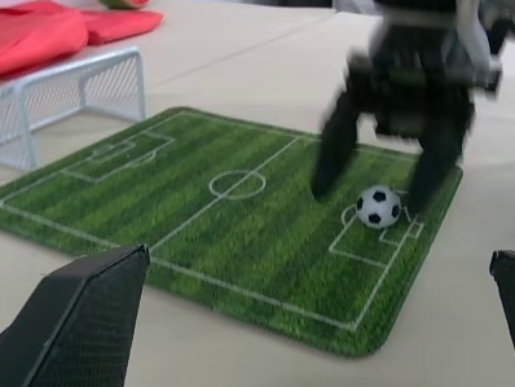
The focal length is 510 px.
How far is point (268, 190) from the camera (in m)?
0.293
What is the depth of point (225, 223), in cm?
26.5
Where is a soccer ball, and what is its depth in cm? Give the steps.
Position in the image: (378, 207)
Opposite edges: (378, 185), (378, 228)
Size in the image = 228 − 185 = 43 px
Real size ≈ 2.3 cm
Depth = focal length × real size / size in the image = 510 × 2.3 / 43 = 27.3 cm
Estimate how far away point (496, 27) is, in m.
0.283
